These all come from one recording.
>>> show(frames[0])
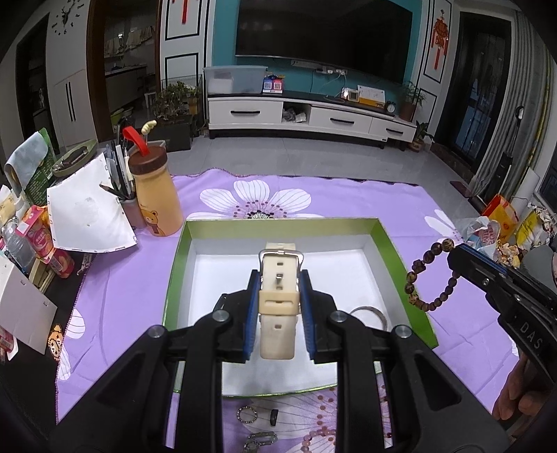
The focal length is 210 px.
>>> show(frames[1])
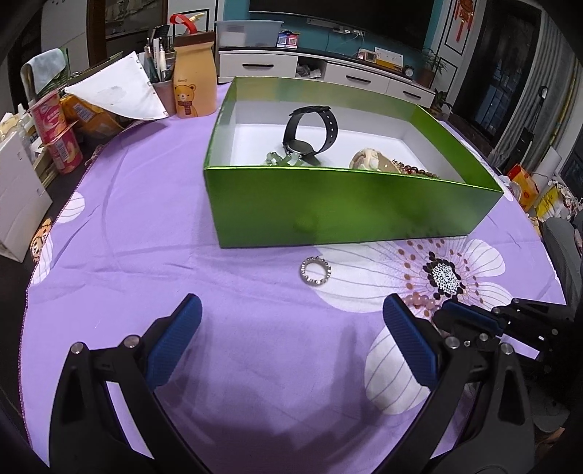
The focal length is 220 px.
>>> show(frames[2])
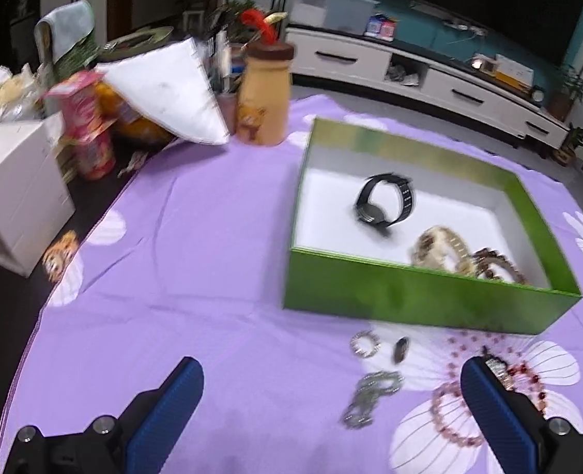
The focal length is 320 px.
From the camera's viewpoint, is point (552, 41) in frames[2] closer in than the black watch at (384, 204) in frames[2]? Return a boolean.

false

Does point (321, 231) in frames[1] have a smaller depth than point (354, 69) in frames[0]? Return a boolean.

true

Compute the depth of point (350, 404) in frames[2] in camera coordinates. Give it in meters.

0.20

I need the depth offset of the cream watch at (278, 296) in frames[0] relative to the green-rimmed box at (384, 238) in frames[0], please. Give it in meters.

-0.17

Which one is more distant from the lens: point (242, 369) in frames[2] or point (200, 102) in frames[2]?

point (200, 102) in frames[2]

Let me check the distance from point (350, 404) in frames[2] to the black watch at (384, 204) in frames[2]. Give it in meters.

0.24

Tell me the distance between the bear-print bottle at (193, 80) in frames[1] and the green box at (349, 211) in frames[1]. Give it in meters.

0.29

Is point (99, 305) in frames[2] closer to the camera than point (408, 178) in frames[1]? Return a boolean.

false

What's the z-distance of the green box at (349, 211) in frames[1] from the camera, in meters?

0.15

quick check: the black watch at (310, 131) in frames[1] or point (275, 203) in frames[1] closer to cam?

point (275, 203) in frames[1]

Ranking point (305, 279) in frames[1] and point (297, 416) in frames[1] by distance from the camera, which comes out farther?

point (305, 279) in frames[1]

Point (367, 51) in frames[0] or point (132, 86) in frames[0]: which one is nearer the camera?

point (367, 51) in frames[0]

